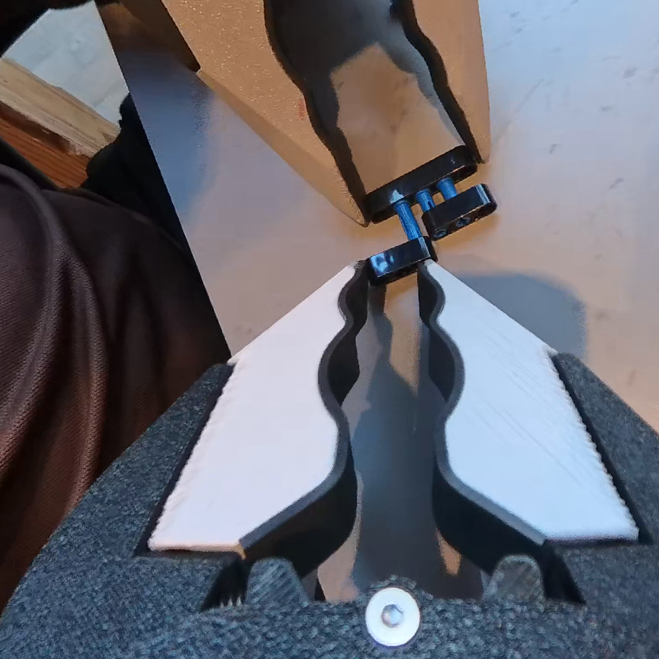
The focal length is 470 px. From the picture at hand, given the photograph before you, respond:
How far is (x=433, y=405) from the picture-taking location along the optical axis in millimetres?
142

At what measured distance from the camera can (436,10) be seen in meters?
0.120

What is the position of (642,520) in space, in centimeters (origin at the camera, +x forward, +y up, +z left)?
(6.1, -2.7, -4.4)

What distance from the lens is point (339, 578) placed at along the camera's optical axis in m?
0.145

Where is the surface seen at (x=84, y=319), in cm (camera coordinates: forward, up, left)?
(22.3, 0.5, 10.3)

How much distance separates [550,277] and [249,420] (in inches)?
3.88

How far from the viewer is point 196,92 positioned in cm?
21.8

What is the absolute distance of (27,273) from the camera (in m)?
0.225

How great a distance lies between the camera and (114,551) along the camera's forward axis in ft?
0.221

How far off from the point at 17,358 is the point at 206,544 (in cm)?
17.4

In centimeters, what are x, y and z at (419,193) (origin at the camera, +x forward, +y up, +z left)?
(15.2, 4.5, -3.1)

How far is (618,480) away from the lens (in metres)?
0.066

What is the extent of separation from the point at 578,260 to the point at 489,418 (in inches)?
3.05

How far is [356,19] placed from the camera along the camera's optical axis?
185 mm

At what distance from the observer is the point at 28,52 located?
155.5 cm
